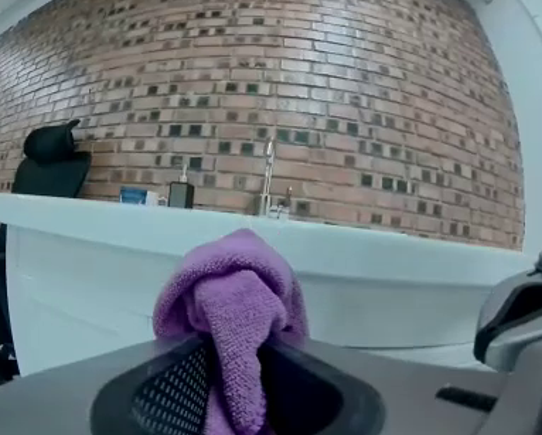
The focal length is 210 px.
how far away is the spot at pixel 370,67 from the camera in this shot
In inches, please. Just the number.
30.4
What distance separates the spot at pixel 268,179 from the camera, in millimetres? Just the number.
665
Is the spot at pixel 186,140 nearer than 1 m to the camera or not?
yes
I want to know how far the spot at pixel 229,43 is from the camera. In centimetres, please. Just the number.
74.5
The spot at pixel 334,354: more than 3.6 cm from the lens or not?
yes
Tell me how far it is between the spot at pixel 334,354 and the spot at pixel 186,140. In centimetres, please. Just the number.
79.8
